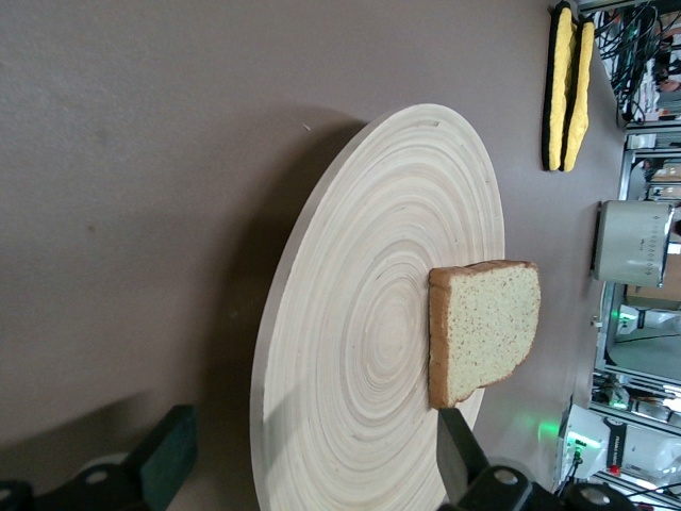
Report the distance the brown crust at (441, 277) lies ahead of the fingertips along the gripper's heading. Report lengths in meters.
0.157 m
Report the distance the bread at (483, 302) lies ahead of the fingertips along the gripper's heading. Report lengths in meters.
0.180 m
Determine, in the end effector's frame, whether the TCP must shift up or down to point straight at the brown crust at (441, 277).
up
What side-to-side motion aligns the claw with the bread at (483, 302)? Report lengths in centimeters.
right: 12.6 cm
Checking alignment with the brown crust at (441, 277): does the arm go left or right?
right
